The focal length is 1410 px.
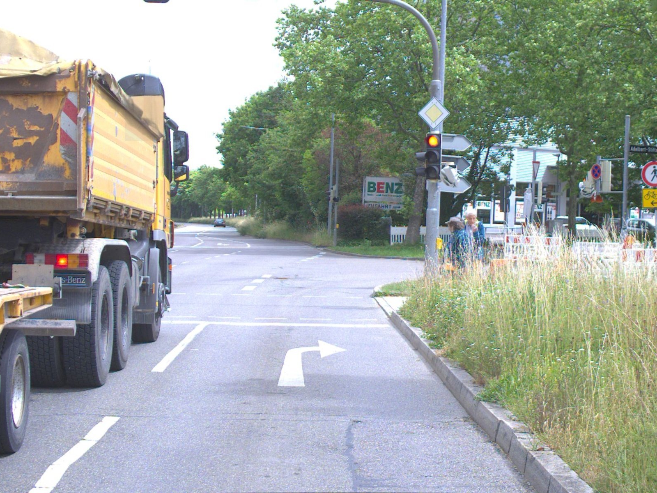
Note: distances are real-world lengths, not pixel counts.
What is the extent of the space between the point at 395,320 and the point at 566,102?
124ft

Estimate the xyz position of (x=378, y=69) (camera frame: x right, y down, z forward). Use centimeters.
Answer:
(225, -791, 6324)

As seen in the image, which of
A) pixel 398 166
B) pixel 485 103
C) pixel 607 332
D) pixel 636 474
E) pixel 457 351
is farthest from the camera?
pixel 398 166

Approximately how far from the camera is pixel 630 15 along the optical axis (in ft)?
184

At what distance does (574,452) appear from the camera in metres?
8.13

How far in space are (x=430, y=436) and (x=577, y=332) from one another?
3.06 m

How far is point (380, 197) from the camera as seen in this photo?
72246 mm

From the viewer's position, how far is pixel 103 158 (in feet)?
37.3

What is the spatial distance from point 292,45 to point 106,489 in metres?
55.0

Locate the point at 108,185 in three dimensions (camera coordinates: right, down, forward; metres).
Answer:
(-1.82, -0.50, 11.64)

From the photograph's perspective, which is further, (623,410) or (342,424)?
(342,424)

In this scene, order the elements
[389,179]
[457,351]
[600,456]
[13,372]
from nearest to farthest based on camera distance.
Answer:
[600,456]
[13,372]
[457,351]
[389,179]

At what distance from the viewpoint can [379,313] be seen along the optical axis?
23989 millimetres

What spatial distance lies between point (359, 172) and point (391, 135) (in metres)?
2.72

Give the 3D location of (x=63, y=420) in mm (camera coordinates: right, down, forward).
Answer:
(-1983, 1294, 10529)

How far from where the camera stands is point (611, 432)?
7541mm

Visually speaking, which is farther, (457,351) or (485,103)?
(485,103)

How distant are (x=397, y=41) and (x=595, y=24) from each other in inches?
427

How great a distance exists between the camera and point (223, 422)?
10.6m

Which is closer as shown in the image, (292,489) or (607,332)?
(292,489)

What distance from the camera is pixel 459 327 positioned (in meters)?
15.6

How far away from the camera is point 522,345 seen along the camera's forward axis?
11.9 meters

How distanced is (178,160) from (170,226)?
5.24 ft
